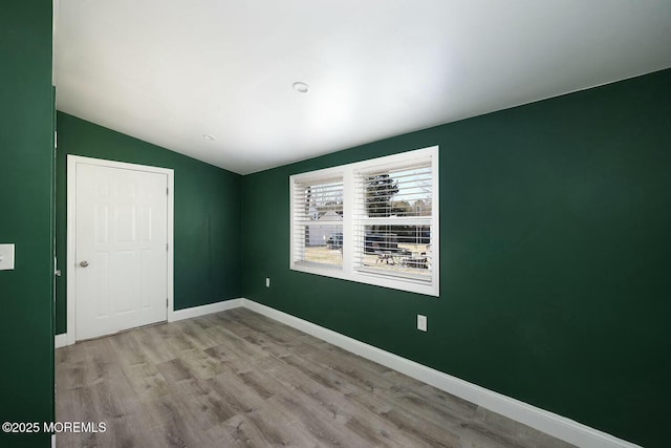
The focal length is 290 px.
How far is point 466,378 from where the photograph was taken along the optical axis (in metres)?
2.28

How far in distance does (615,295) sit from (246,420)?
98.1 inches

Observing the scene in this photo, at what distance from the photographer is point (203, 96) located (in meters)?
2.46

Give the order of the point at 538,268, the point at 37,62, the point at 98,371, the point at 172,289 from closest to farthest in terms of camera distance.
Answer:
the point at 37,62 → the point at 538,268 → the point at 98,371 → the point at 172,289

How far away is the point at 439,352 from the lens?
7.99 feet

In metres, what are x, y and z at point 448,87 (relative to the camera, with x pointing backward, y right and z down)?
(-1.92, 0.75, -0.91)

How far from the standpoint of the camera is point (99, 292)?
11.5 feet

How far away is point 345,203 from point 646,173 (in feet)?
7.54

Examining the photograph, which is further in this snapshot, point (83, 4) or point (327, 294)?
point (327, 294)

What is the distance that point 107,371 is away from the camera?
266 cm

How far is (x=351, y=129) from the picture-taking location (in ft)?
9.01

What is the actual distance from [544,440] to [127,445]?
8.57 feet

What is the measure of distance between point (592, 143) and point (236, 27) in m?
2.24

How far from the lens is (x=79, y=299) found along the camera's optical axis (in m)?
3.37

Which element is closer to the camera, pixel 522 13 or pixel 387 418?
pixel 522 13

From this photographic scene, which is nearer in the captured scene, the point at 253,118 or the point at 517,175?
the point at 517,175

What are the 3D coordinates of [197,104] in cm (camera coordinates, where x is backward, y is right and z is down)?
(-263, -126, -109)

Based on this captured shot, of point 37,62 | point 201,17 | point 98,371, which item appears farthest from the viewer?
point 98,371

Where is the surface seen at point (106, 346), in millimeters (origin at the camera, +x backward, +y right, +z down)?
(-3211, -2554, 1368)

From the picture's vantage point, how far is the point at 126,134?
3707 millimetres

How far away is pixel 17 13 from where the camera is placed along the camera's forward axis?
1.23 meters

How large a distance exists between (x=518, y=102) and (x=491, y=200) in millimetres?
705

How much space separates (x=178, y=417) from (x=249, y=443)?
0.61 m
